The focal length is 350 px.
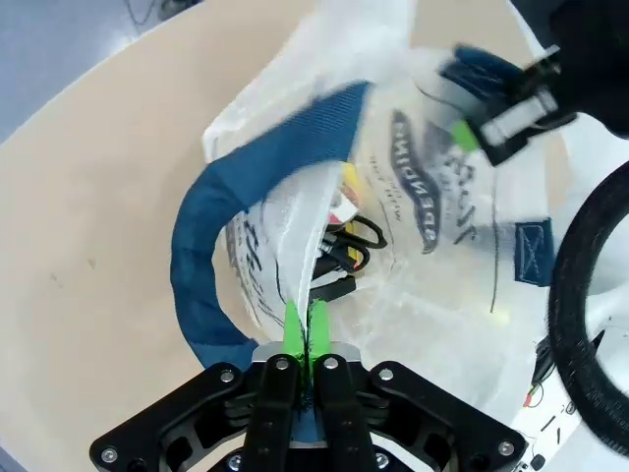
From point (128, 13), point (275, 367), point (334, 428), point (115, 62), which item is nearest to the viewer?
point (334, 428)

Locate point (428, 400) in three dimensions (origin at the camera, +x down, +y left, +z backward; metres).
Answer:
(0.043, -0.032, -0.095)

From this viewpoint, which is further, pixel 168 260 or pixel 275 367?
pixel 168 260

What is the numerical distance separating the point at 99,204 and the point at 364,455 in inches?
15.68

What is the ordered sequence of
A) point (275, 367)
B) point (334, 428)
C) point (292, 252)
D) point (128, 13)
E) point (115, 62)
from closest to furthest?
point (334, 428)
point (275, 367)
point (292, 252)
point (115, 62)
point (128, 13)

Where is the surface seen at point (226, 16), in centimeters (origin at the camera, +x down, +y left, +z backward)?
(-29.7, 11.9, -36.5)

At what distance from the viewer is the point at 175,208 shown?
0.386m

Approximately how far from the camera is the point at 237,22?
37.1cm

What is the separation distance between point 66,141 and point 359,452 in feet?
1.413

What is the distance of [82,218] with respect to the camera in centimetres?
34.5

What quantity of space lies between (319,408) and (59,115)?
0.429 metres

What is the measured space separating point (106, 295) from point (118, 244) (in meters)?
0.064

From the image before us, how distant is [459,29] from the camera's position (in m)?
0.500

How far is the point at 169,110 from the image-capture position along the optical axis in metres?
0.365

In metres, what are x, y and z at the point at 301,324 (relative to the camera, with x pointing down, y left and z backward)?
(0.027, 0.008, -0.133)

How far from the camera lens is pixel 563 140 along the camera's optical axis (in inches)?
25.87

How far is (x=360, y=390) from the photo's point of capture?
4.16 inches

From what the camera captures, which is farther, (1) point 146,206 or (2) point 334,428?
(1) point 146,206

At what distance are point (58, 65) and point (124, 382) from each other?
122.4 centimetres

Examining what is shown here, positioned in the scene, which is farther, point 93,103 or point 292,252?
point 93,103

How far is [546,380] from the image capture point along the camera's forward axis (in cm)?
91.3

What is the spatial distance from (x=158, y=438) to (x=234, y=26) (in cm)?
44.8

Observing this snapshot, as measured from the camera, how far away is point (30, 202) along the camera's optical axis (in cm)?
31.5
